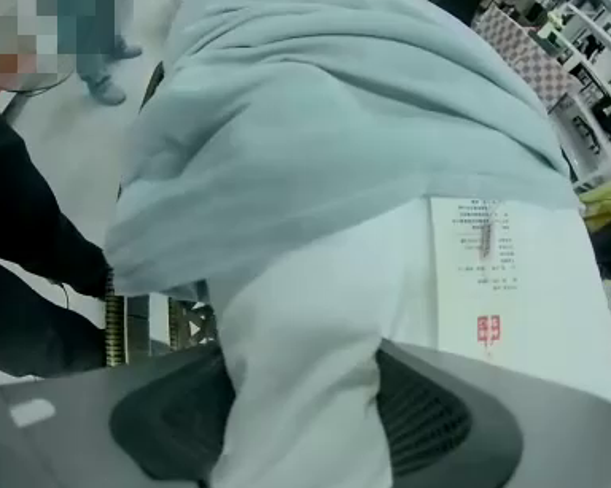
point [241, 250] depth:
9.8 cm
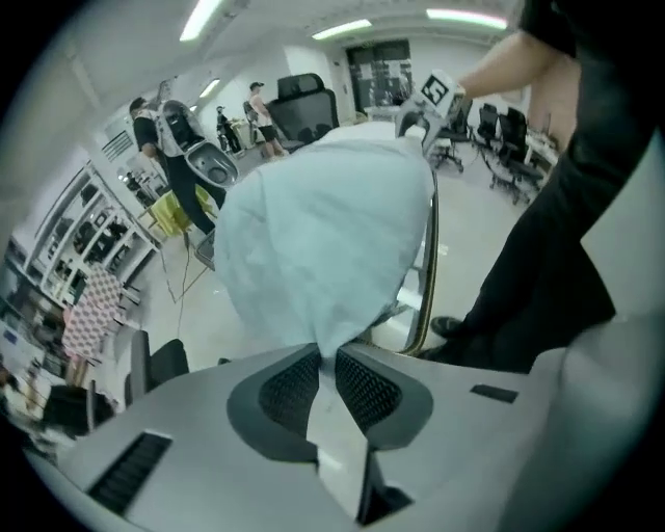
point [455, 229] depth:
116.3 cm
